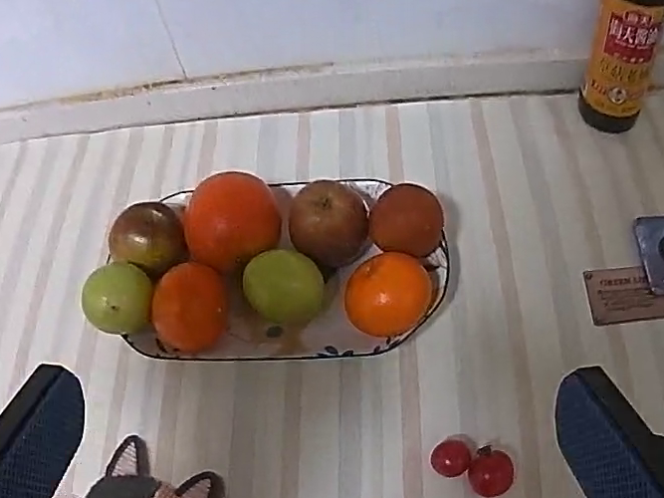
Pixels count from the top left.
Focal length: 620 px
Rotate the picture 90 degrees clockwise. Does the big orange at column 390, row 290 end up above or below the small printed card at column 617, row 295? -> above
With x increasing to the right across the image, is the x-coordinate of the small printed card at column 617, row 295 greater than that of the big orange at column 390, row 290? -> yes
